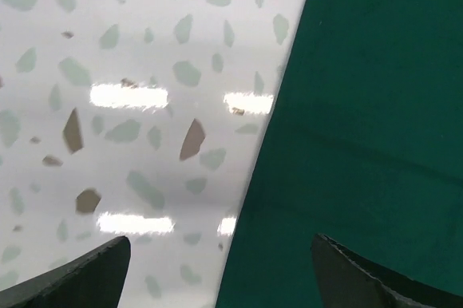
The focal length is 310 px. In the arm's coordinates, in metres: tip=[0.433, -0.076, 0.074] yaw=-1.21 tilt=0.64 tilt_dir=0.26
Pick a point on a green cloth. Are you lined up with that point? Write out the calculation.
Green cloth: pixel (372, 162)
Going straight down, the gripper lands at: (217, 204)
Offset right in the picture ≈ 0.105 m
Offset up in the picture ≈ 0.030 m
Picture right, in the arm's axes = (cos(yaw), sin(yaw)) = (cos(-1.21), sin(-1.21)) = (0.353, -0.936)
Picture up, in the arm's axes = (-sin(yaw), cos(yaw)) = (0.936, 0.353)
Move = offset right × picture right + offset up × picture up = 0.105 × (0.353, -0.936) + 0.030 × (0.936, 0.353) = (0.065, -0.088) m
Goal = tip + move = (0.433, -0.076) + (0.065, -0.088) = (0.498, -0.164) m
Length of the move = √(0.065² + (-0.088)²) = 0.109 m
Lined up (within 0.02 m)? 0.109 ≥ 0.02, so no
